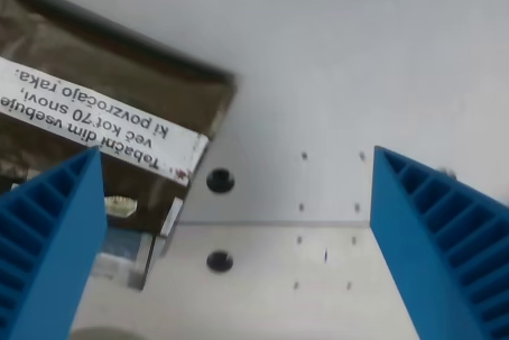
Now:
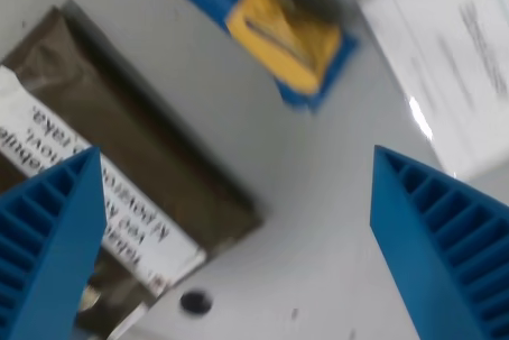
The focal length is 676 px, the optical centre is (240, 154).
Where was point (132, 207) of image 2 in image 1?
[129, 119]
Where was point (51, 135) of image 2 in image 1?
[39, 86]
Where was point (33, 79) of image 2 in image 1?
[4, 47]
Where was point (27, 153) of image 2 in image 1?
[31, 109]
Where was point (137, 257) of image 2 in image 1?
[154, 159]
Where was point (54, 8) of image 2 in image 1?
out of view
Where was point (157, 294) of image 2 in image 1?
[185, 184]
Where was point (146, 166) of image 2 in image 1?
[122, 81]
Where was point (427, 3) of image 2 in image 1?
out of view
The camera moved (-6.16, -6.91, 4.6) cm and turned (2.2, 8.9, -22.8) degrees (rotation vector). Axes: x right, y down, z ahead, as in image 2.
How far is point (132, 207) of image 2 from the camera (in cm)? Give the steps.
Match in image 1: (129, 119)
Lens distortion: small
With the camera's turn undone = (129, 119) rotated by (-2.2, -8.9, 22.8) degrees = (39, 81)
Parallax in y = 81 - 207 = -126 px
Pixels from centre = 81 - 154 = -73 px
Depth = (focal length * move down - pixels from centre * move ahead) / parallax = (676 * (-6.91) - (-73) * 4.6) / (-126) = (-4671.16 - (-335.8)) / (-126) = -4335.36 / (-126) = 34.4 cm
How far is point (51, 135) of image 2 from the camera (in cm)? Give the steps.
Match in image 1: (39, 86)
Lens distortion: small
With the camera's turn undone = (39, 86) rotated by (-2.2, -8.9, 22.8) degrees = (-37, 11)
Parallax in y = 11 - 135 = -124 px
Pixels from centre = 11 - 154 = -143 px
Depth = (focal length * move down - pixels from centre * move ahead) / parallax = (676 * (-6.91) - (-143) * 4.6) / (-124) = (-4671.16 - (-657.8)) / (-124) = -4013.36 / (-124) = 32.4 cm
